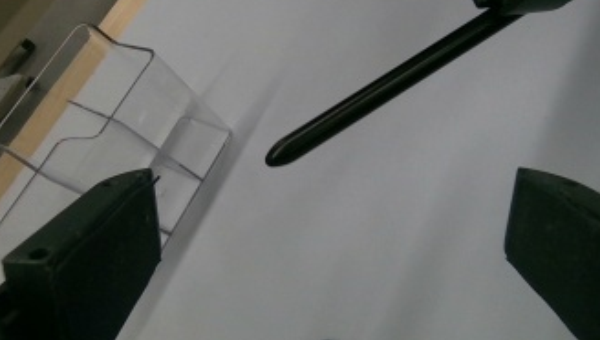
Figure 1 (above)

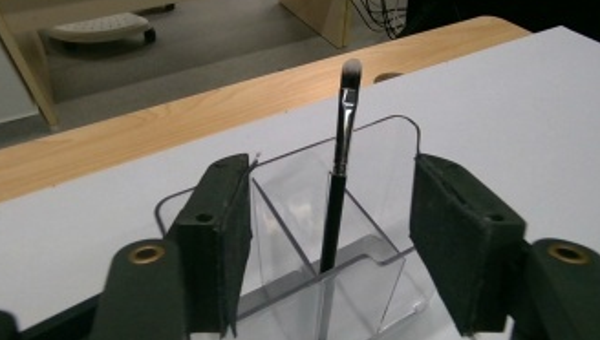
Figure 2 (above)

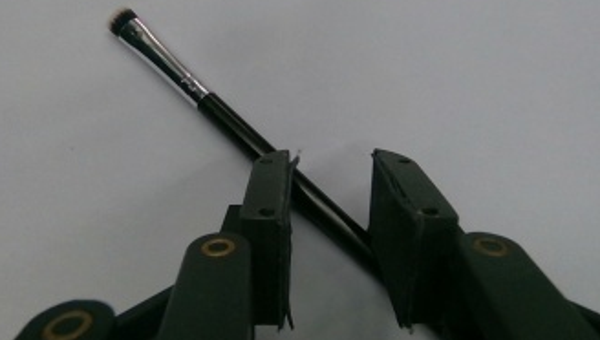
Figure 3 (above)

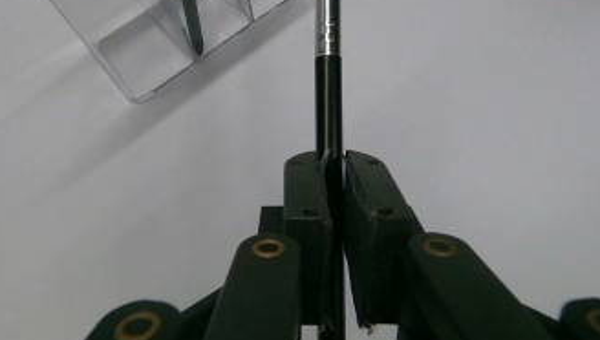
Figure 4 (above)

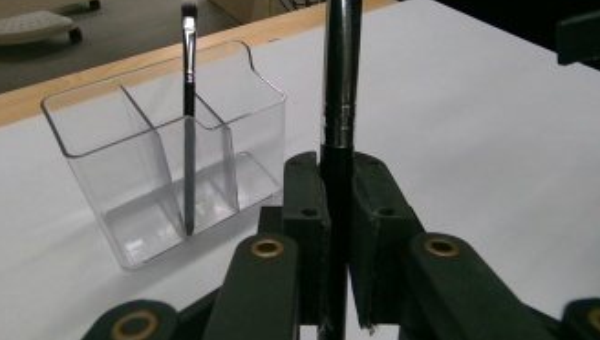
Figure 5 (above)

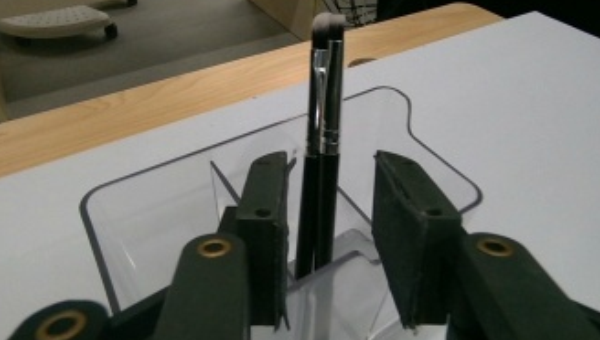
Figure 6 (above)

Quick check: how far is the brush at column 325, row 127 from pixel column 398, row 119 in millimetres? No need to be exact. 45
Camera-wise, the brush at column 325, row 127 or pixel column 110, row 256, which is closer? pixel column 110, row 256
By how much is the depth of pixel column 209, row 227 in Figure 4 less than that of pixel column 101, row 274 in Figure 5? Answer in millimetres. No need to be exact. 64
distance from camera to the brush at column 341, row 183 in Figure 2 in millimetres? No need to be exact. 187
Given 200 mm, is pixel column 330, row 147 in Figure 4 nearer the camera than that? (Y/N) Y.
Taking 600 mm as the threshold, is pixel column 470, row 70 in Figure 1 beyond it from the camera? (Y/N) N.
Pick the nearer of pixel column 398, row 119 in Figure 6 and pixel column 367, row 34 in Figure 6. pixel column 398, row 119 in Figure 6
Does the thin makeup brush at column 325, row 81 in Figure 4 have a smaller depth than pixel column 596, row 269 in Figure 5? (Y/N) Y.
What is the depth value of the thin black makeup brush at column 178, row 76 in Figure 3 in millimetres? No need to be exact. 128
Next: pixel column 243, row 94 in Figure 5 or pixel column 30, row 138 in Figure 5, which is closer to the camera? pixel column 243, row 94 in Figure 5
